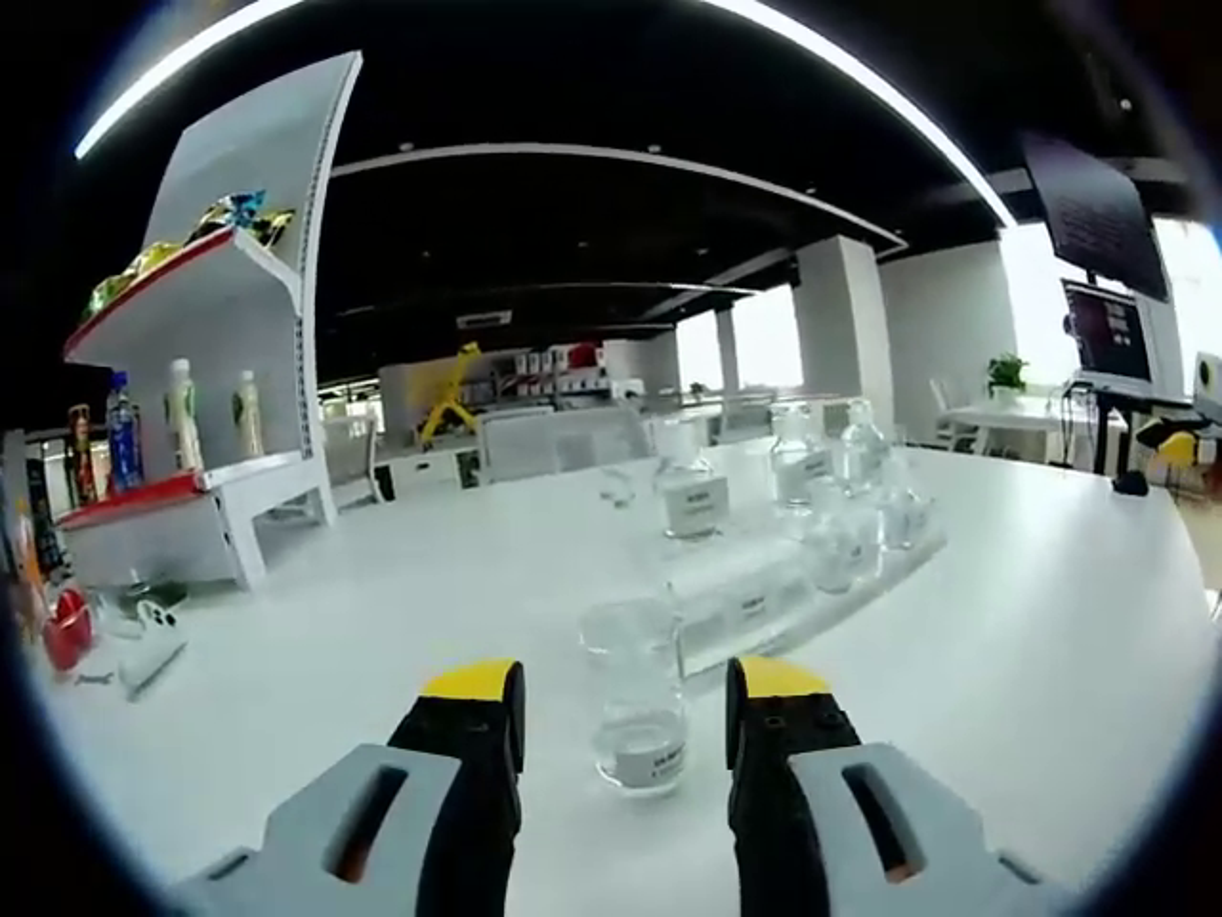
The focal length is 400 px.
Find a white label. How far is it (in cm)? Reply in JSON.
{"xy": [697, 505], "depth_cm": 27.3}
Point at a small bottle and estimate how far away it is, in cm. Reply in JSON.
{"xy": [799, 457], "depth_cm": 31.1}
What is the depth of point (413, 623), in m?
0.309
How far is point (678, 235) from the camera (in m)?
3.863
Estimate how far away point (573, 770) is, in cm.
15.8
